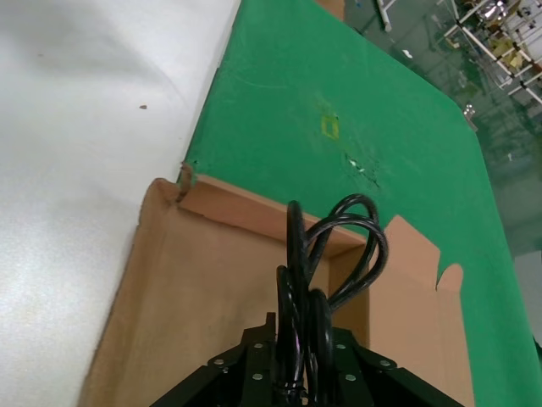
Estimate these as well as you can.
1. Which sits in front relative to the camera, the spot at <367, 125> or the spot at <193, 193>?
Closer: the spot at <193, 193>
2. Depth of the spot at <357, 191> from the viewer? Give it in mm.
Roughly 452 millimetres.
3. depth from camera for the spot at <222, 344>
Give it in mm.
I'd say 276 millimetres.
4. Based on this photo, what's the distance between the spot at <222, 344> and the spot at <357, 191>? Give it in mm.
They're about 272 millimetres apart.
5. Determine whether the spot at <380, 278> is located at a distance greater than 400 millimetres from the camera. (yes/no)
no
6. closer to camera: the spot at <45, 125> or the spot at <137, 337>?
The spot at <137, 337>, it seems.
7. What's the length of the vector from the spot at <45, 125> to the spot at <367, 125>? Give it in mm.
About 428 millimetres apart.
